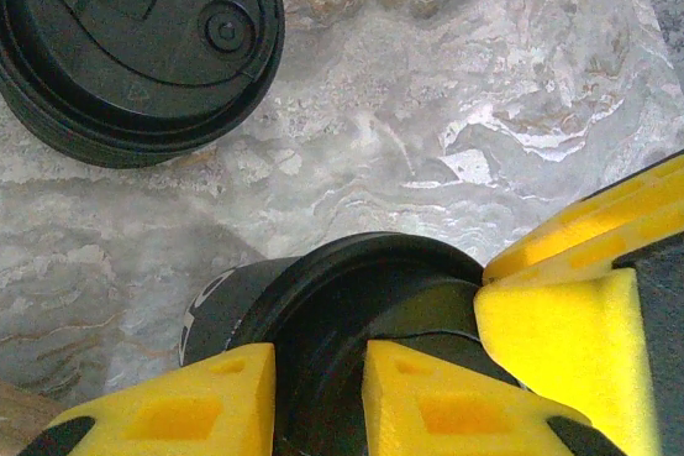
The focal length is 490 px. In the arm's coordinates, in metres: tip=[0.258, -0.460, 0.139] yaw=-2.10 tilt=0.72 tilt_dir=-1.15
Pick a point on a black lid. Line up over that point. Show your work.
Black lid: pixel (130, 5)
Spot straight below the gripper: (317, 371)
Offset right in the image ~ -0.032 m
Offset up in the image ~ 0.090 m
Image right, in the arm's axes = (cos(yaw), sin(yaw)) = (cos(-2.10), sin(-2.10)) = (-0.505, -0.863)
Image up, in the arm's axes = (-sin(yaw), cos(yaw)) = (0.863, -0.505)
Move = offset right * image right + offset up * image up = -0.032 * (-0.505, -0.863) + 0.090 * (0.863, -0.505) = (0.094, -0.018) m
Target = tip + move = (0.258, -0.460) + (0.094, -0.018) = (0.352, -0.478) m
Distance to move = sqrt(0.094**2 + (-0.018)**2) = 0.096 m
Lined up to begin with (within 0.02 m)? 0.096 >= 0.02, so no
